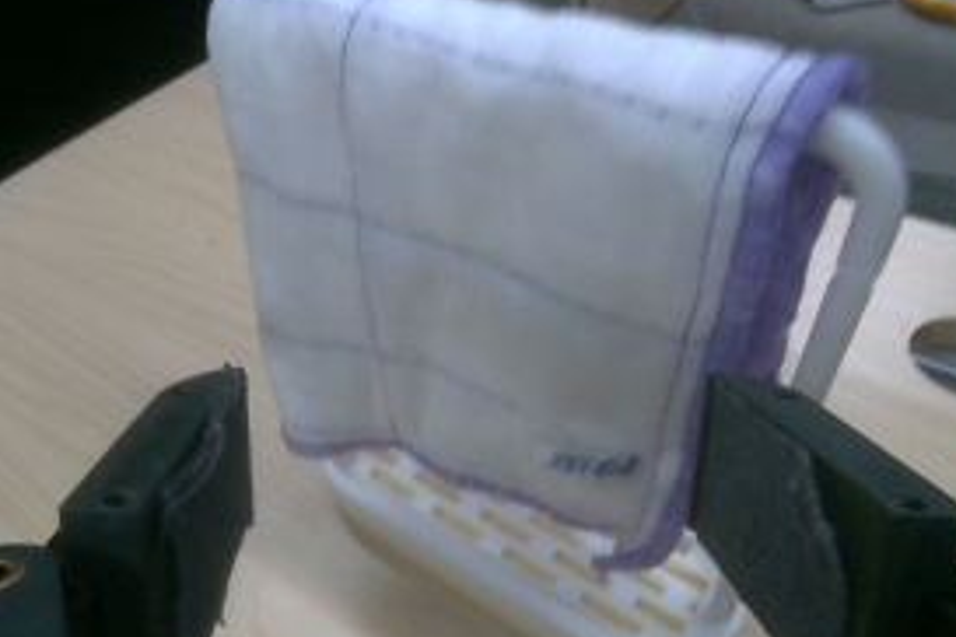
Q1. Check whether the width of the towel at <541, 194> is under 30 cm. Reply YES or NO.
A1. YES

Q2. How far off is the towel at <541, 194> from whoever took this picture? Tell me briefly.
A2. The range from the camera to the towel at <541, 194> is 14.8 cm.

